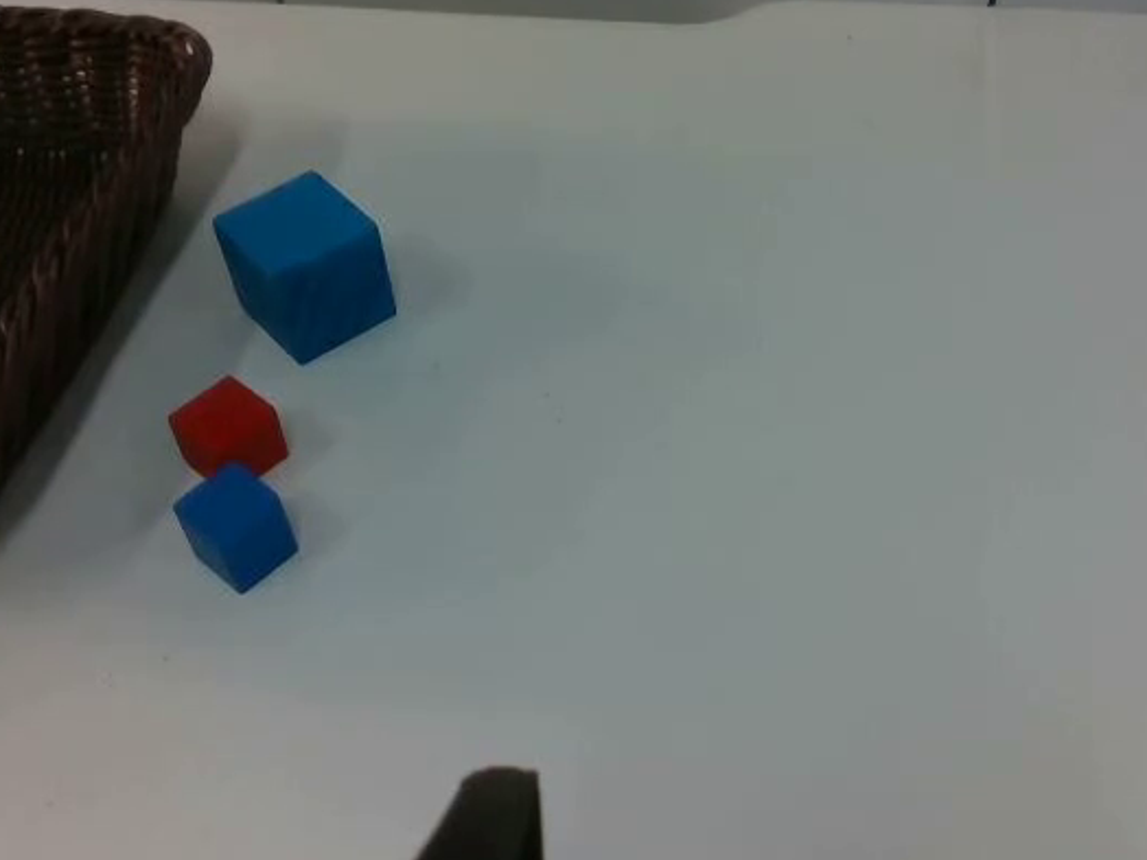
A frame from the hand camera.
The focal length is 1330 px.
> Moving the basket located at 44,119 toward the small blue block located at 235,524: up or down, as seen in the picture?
down
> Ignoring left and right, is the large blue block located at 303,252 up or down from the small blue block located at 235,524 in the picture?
up
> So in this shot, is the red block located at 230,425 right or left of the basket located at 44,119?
right
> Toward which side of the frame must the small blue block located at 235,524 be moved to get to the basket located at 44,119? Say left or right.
left
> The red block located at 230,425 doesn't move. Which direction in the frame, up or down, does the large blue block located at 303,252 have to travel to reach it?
down
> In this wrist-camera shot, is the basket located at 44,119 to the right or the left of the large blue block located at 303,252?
left
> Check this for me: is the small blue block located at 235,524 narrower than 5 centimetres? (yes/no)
Yes.
